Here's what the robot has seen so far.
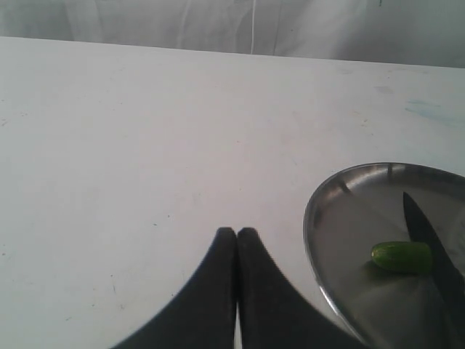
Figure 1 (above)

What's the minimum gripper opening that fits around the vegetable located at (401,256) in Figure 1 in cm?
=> Roughly 2.6 cm
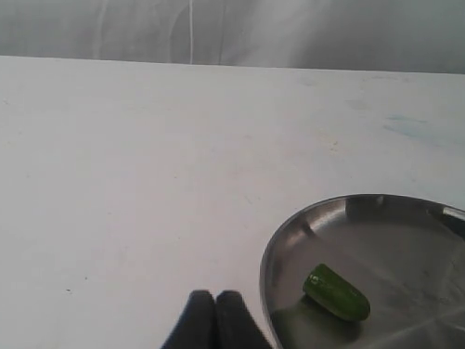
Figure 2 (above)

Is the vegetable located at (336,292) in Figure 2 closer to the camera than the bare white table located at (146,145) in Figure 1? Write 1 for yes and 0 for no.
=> 1
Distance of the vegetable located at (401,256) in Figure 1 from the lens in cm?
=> Roughly 29.7 cm
